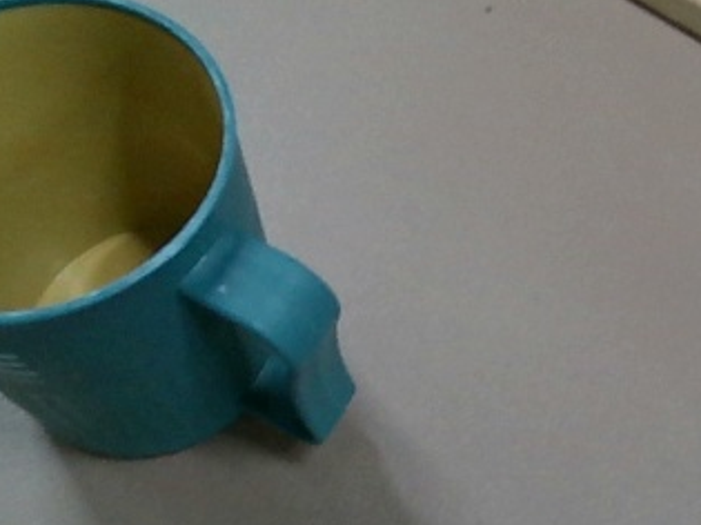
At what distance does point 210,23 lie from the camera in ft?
1.088

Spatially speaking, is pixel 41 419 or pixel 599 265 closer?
pixel 41 419

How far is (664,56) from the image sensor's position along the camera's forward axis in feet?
1.021

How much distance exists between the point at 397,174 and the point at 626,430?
0.372 ft

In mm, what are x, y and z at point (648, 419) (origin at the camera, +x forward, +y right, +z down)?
(244, 88, 46)

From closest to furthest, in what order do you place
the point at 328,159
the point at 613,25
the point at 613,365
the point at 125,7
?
1. the point at 125,7
2. the point at 613,365
3. the point at 328,159
4. the point at 613,25

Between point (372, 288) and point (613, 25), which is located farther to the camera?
point (613, 25)

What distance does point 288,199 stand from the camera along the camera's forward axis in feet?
0.954

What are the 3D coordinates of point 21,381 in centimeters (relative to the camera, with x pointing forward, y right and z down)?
(19.5, -6.8, 2.5)

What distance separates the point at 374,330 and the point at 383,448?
0.037 metres

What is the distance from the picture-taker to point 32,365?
18.5 cm

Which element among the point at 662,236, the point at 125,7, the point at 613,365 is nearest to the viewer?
the point at 125,7

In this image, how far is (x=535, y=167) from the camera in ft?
0.952

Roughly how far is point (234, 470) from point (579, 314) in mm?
112

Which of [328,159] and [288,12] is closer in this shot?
[328,159]

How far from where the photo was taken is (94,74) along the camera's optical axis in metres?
0.220

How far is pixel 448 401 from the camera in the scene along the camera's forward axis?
0.252 metres

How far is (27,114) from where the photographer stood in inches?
8.87

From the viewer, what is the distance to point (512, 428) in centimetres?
24.7

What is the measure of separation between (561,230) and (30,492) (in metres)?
0.174

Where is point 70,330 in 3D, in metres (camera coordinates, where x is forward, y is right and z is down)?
(0.173, -0.052, 0.013)

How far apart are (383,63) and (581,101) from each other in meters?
0.073

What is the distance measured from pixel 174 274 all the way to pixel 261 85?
0.154m
